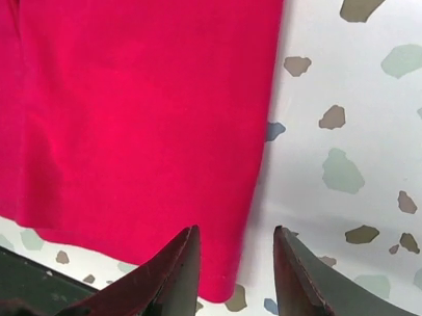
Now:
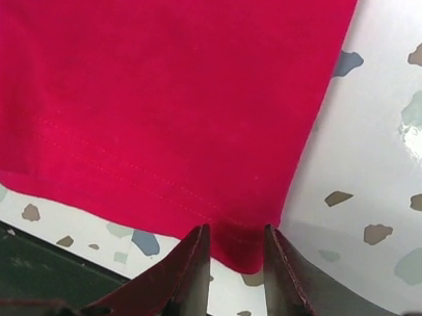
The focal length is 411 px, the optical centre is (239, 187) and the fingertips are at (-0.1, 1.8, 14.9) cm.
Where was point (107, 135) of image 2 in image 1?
[106, 197]
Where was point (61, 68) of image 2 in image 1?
[68, 150]
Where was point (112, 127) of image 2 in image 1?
[109, 190]
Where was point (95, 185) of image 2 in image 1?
[102, 235]
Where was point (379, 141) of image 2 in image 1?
[310, 189]
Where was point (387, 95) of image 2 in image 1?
[308, 152]
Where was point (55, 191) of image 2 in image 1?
[76, 239]
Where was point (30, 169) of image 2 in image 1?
[54, 225]
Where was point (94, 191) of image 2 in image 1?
[102, 239]
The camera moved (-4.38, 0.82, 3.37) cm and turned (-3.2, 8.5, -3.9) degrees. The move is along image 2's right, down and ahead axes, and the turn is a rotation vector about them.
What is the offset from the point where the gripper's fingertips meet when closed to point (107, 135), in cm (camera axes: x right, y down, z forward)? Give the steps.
Same point in image 1: (106, 197)
Lens distortion: small
Without the rotation = (106, 197) rotated by (3.2, -8.5, 3.9) degrees = (35, 162)
Shift in x = 35 - 107 = -72 px
Pixels from centre = 35 - 239 = -204 px
Depth = (focal length · move right - pixels from centre · move ahead) / shift = (411 · (-4.38) - (-204) · 3.37) / (-72) = (-1800.18 - (-687.48)) / (-72) = -1112.7 / (-72) = 15.5 cm
Right of the camera = (x - centre x) · depth / focal length = (107 - 239) · 15.5 / 411 = -5.0 cm
Down from the camera = (y - centre y) · depth / focal length = (135 - 187) · 15.5 / 411 = -2.0 cm
Offset = (right, down, depth) - fingertips = (-5.0, -2.0, 15.5) - (-0.1, 1.8, 14.9) = (-4.9, -3.8, 0.6) cm
If I closed now, would that point be between the fingertips? no
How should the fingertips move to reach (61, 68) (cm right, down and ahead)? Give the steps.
Same point in image 1: (68, 150)
Lens distortion: small
Without the rotation = (68, 150) rotated by (3.2, -8.5, 3.9) degrees = (-6, 108)
Shift in x = -6 - 61 = -67 px
Pixels from centre = -6 - 239 = -245 px
Depth = (focal length · move right - pixels from centre · move ahead) / shift = (411 · (-4.38) - (-245) · 3.37) / (-67) = (-1800.18 - (-825.65)) / (-67) = -974.53 / (-67) = 14.5 cm
Right of the camera = (x - centre x) · depth / focal length = (61 - 239) · 14.5 / 411 = -6.3 cm
Down from the camera = (y - centre y) · depth / focal length = (68 - 187) · 14.5 / 411 = -4.2 cm
Offset = (right, down, depth) - fingertips = (-6.3, -4.2, 14.5) - (-0.1, 1.8, 14.9) = (-6.2, -6.0, -0.4) cm
If I closed now, would that point be between the fingertips? no
